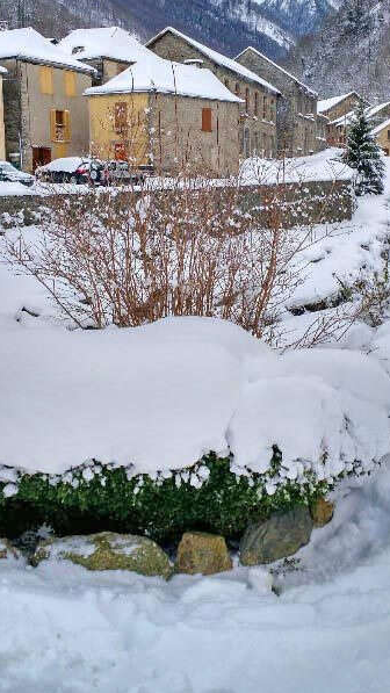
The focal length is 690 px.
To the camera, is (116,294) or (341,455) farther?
(116,294)

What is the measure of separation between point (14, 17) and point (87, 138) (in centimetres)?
4921

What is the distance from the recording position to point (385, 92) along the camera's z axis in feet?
212

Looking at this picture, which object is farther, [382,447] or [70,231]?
[70,231]

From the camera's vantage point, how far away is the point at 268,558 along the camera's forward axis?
498cm

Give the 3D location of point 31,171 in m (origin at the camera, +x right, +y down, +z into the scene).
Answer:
(-7.52, -8.08, 31.39)

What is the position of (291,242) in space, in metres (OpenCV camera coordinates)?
(1.13, -1.22, 7.95)

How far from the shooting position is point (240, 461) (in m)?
4.66

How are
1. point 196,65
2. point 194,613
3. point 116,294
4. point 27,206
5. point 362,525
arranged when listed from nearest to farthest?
point 194,613
point 362,525
point 116,294
point 27,206
point 196,65

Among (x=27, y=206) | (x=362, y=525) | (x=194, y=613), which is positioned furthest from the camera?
(x=27, y=206)

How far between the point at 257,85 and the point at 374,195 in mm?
16473

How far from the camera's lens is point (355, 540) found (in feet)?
16.8

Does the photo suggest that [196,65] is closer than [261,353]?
No

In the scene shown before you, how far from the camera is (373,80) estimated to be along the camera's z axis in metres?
68.0

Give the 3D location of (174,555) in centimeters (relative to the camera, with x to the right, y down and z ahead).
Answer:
(-14, 148, 500)

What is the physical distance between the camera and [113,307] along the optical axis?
7385 mm

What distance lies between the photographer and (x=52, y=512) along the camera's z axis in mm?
5044

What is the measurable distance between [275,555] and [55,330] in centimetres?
255

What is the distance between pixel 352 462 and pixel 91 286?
375 cm

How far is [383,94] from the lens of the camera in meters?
64.6

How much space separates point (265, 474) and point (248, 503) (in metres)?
0.27

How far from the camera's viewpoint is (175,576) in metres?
4.80

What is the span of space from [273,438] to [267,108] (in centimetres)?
4111
